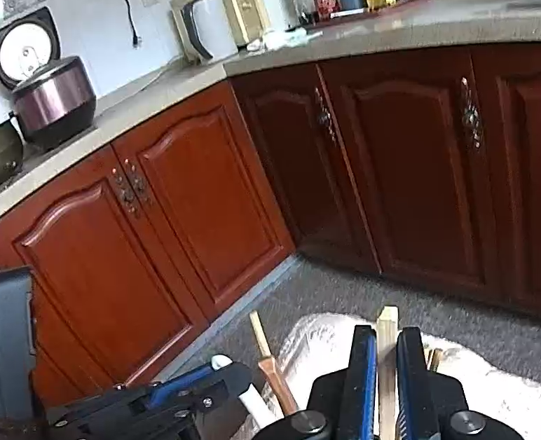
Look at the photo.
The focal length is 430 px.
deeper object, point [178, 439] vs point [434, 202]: point [434, 202]
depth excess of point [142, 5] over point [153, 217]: 36.7 cm
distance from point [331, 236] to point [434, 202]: 47.0 cm
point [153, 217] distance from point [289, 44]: 61.6 cm
